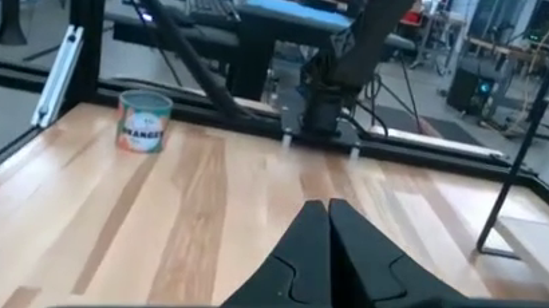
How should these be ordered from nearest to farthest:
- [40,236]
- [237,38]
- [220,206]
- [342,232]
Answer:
[342,232] → [40,236] → [220,206] → [237,38]

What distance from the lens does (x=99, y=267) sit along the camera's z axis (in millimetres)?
331

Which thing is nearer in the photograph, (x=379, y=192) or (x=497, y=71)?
(x=379, y=192)

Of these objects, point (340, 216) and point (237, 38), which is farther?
point (237, 38)

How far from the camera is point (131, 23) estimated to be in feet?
3.178

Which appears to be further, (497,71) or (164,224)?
(497,71)

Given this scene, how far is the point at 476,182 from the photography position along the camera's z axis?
668 mm

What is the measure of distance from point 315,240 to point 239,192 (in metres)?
0.408

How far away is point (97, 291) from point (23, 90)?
1.406 ft

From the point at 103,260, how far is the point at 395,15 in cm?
43.0

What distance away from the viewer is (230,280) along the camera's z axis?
35.1cm

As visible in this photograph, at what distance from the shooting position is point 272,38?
101.3 centimetres

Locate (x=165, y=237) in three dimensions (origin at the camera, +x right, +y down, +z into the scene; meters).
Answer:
(-0.096, 0.074, 0.383)

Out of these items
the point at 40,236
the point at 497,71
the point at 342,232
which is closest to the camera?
the point at 342,232

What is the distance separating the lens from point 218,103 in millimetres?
644

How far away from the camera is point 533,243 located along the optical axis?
426mm

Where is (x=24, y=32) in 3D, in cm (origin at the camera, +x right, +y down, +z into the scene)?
(-214.2, -103.9, 368.7)

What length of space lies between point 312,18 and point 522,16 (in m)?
4.301

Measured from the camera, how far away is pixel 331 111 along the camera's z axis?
2.132ft

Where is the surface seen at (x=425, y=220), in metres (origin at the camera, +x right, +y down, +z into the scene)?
(0.181, 0.080, 0.521)

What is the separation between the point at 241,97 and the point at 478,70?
3.967 metres

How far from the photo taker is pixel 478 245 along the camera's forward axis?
0.480 metres

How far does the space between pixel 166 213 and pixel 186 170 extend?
0.318 ft
